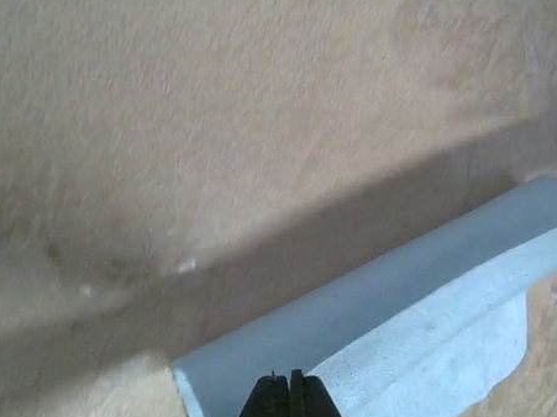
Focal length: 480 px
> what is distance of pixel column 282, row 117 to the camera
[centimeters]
11.7
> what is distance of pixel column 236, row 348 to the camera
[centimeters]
11.4
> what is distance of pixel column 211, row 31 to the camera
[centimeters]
10.4
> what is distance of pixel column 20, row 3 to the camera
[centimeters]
8.5
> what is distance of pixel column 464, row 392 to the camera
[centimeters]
17.9
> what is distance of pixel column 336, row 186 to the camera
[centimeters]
12.9
